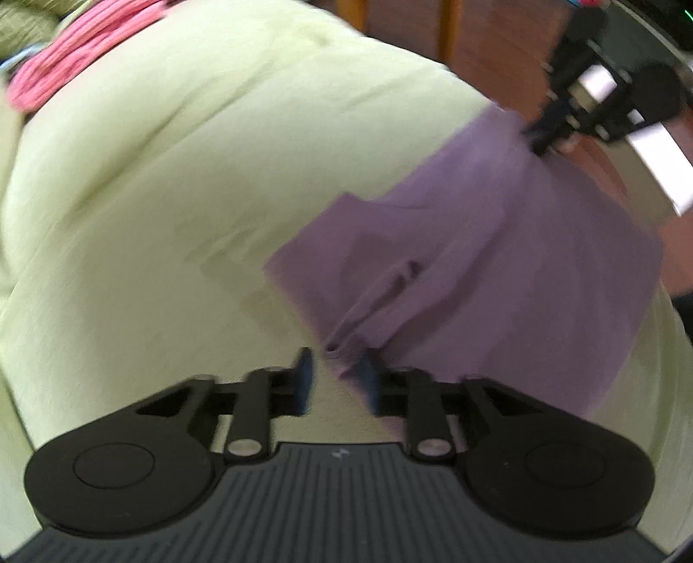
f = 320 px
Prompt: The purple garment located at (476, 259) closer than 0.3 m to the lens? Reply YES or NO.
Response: YES

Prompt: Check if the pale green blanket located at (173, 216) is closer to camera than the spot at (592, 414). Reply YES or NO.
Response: NO

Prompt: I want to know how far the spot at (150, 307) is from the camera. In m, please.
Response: 0.191 m

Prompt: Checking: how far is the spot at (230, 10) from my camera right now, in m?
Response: 0.316 m

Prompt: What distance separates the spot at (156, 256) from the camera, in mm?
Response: 203 mm

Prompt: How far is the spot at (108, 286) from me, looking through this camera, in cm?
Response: 20.1 cm

